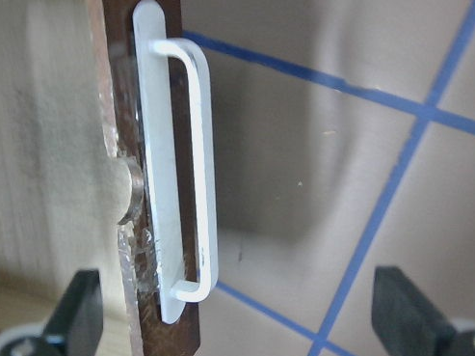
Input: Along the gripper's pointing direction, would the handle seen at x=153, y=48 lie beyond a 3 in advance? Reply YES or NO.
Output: YES.
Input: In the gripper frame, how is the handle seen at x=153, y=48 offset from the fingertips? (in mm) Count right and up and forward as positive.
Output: [-40, 84, 103]
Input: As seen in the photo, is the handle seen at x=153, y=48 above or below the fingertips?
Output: Above.
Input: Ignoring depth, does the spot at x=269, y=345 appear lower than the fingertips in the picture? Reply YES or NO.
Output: YES.
